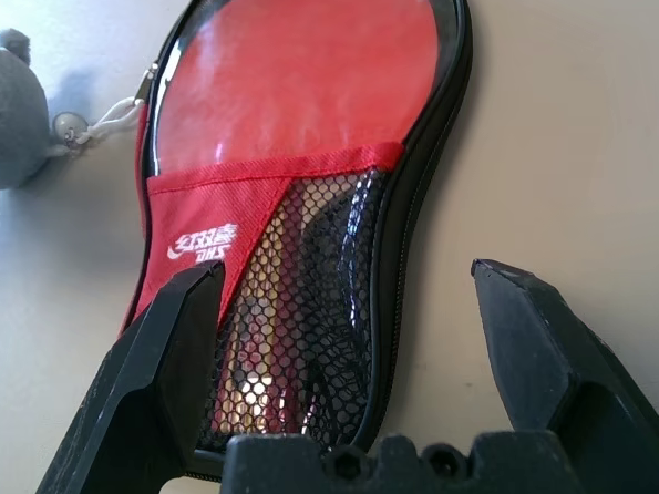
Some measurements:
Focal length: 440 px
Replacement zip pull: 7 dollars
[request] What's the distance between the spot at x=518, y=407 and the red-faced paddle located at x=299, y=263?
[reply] 9.0 centimetres
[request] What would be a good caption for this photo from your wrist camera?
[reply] A table tennis paddle in a red and black zip case lies on a pale surface between dark gripper jaws.
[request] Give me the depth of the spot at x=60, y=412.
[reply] 18.8 centimetres
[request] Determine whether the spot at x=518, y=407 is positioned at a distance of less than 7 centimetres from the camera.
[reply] Nope
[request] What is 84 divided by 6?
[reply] 84 divided by 6 is 14.
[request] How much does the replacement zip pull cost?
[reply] The replacement zip pull costs 7 dollars.
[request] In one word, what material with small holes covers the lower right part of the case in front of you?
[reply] Mesh
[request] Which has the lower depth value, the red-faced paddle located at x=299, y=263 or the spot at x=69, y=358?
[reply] The red-faced paddle located at x=299, y=263
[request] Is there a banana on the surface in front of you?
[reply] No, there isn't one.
